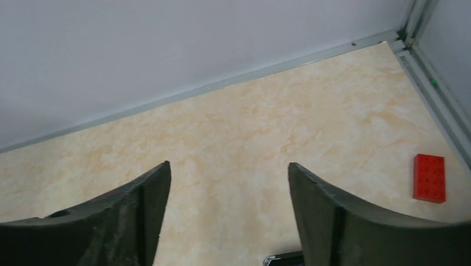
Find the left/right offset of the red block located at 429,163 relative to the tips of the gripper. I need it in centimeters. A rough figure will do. Right by 28 cm
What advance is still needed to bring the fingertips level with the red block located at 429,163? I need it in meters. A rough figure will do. 0.11 m
